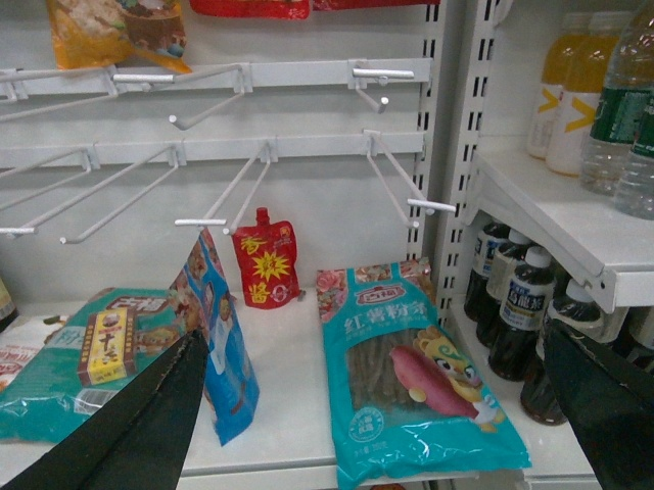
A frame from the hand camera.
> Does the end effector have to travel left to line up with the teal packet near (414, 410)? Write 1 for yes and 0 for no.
0
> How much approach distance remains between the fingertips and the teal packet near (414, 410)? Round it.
Around 9 in to go.
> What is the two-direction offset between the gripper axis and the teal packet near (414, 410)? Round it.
It's 3 in to the right and 12 in down.
